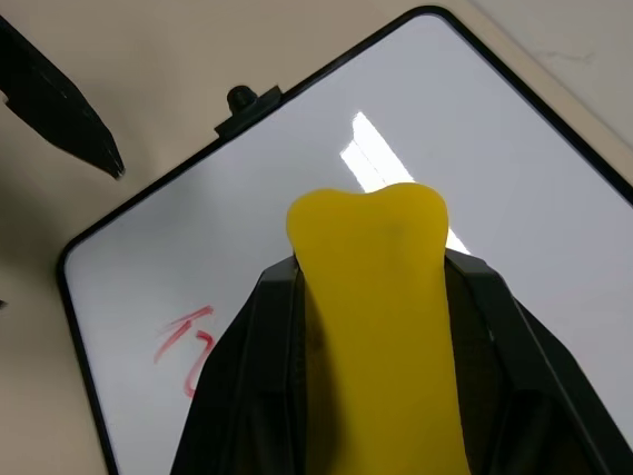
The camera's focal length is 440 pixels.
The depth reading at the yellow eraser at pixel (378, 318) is 8.8 cm.
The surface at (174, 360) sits 16.3 cm from the camera.
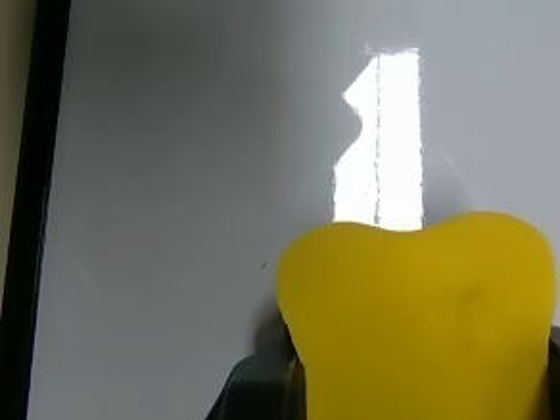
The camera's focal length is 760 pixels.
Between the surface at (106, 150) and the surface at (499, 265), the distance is 5.6 cm.
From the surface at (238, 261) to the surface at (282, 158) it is 1.7 cm.
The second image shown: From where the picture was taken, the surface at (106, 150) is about 10.8 cm away.
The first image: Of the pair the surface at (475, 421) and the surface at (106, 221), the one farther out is the surface at (106, 221).
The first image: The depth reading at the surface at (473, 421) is 7.3 cm.
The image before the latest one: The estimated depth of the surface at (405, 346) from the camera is 8.5 cm.
